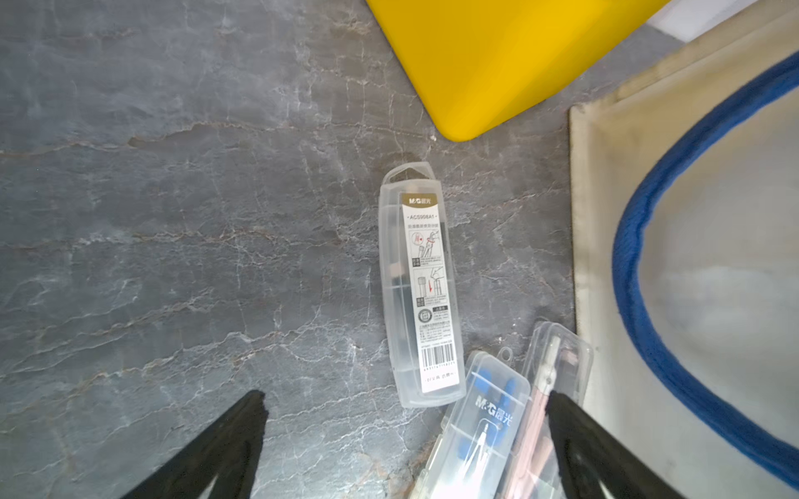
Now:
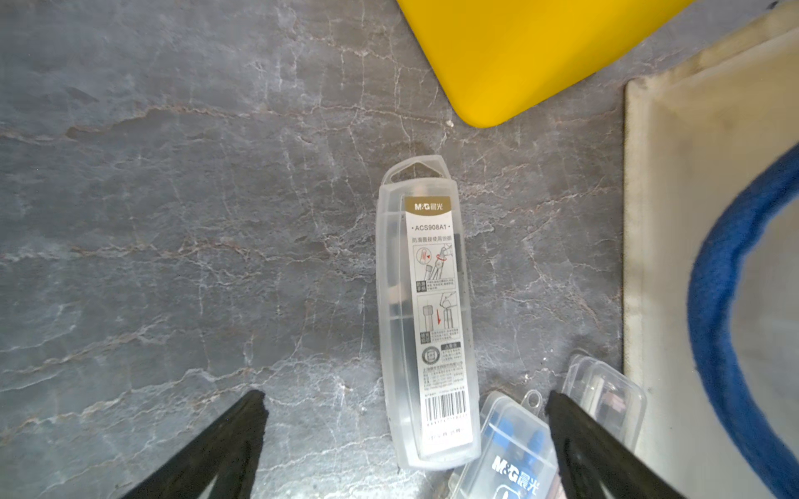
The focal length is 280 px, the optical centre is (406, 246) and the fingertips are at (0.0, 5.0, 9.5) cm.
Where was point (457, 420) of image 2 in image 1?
[447, 366]
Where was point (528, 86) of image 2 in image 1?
[495, 108]
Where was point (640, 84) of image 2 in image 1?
[580, 109]
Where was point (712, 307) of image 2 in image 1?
[626, 266]
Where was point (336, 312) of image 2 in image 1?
[347, 286]
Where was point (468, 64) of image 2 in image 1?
[448, 89]
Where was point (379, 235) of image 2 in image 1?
[381, 224]
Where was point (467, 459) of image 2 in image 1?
[456, 398]
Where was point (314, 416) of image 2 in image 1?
[331, 370]
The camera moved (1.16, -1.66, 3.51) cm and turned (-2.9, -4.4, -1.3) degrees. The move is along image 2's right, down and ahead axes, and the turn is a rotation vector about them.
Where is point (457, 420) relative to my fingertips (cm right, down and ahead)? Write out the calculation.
Match in image 1: (447, 366)
Lens distortion: small
Corrected for the turn = (447, 366) rotated by (2.9, 4.4, 1.3) degrees = (466, 352)
Shift in y = 352 - 420 = -68 px
Pixels from centre = 352 - 246 = 106 px
Depth = (focal length × move down - pixels from centre × move ahead) / shift = (280 × (-1.66) - 106 × 3.51) / (-68) = (-464.8 - 372.06) / (-68) = -836.86 / (-68) = 12.3 cm
Right of the camera ≈ 2.2 cm
Down from the camera ≈ 7.2 cm
Offset = (right, down, depth) - fingertips = (2.2, 7.2, 12.3) - (0.0, 5.0, 9.5) = (2.2, 2.2, 2.8) cm
Between the fingers? no
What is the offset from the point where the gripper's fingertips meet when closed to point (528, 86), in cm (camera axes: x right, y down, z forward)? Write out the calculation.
Match in image 1: (495, 108)
Lens distortion: small
Corrected for the turn = (495, 108) rotated by (2.9, 4.4, 1.3) degrees = (526, 88)
Shift in x = 526 - 528 = -2 px, too small to triangulate
Estimated depth ≈ 12.6 cm
Right of the camera ≈ 5.5 cm
Down from the camera ≈ -6.8 cm
Offset = (right, down, depth) - fingertips = (5.5, -6.8, 12.6) - (0.0, 5.0, 9.5) = (5.5, -11.8, 3.1) cm
Between the fingers? no
